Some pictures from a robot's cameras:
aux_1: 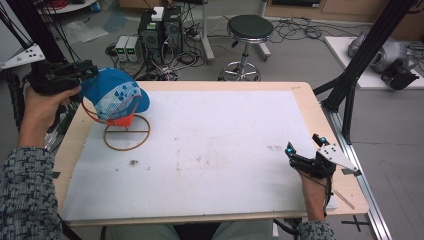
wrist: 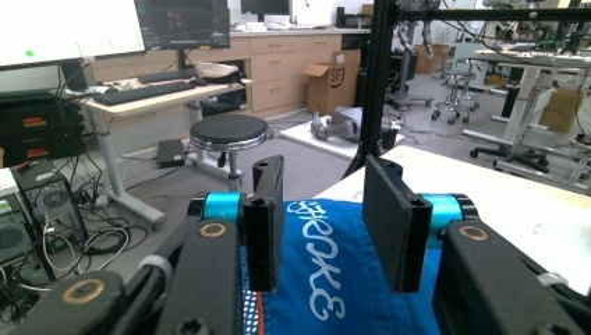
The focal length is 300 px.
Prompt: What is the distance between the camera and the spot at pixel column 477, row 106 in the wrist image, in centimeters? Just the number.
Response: 359

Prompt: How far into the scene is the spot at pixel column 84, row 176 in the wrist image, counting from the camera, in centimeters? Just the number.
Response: 203

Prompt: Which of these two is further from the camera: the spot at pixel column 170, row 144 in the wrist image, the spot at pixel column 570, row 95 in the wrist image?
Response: spot at pixel column 570, row 95 in the wrist image

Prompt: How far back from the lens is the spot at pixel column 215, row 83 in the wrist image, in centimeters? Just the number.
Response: 164

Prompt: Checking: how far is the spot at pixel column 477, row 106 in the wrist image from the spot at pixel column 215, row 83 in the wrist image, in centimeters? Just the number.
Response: 326

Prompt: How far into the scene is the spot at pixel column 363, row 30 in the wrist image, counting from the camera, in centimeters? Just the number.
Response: 380

